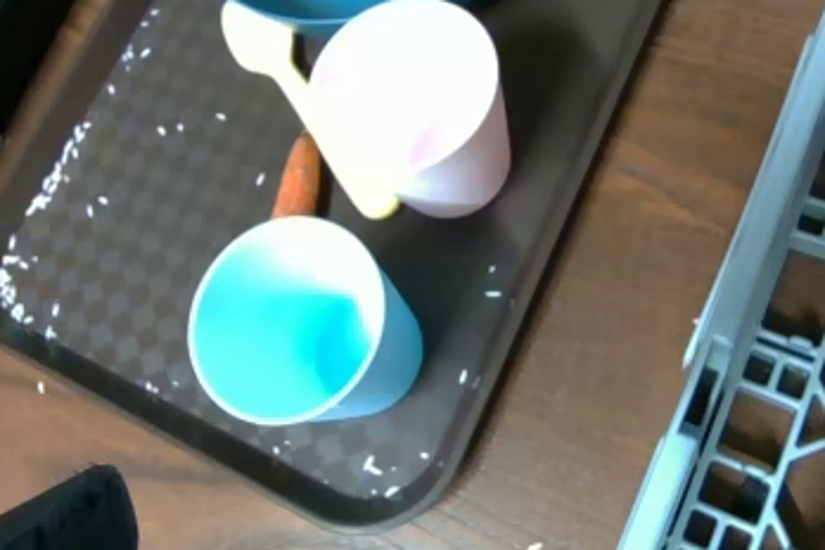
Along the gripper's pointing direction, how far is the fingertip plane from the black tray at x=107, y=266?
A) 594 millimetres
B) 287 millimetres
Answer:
B
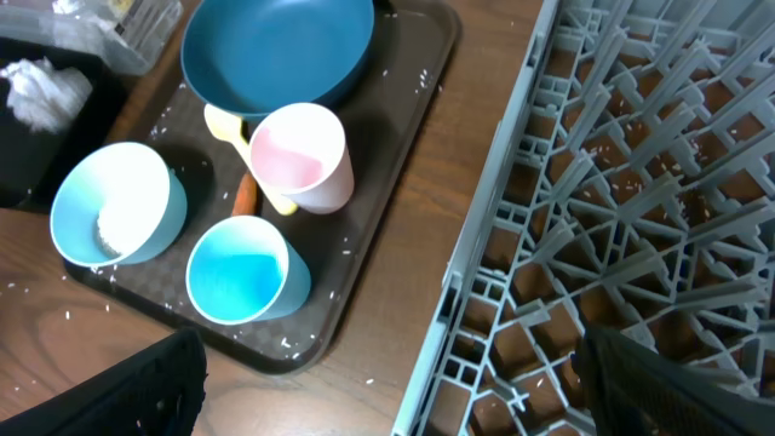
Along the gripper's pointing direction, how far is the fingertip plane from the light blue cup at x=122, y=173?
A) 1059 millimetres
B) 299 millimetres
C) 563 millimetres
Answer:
B
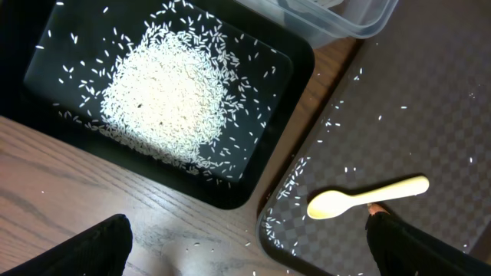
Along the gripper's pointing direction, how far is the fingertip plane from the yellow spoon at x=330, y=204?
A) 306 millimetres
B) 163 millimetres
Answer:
B
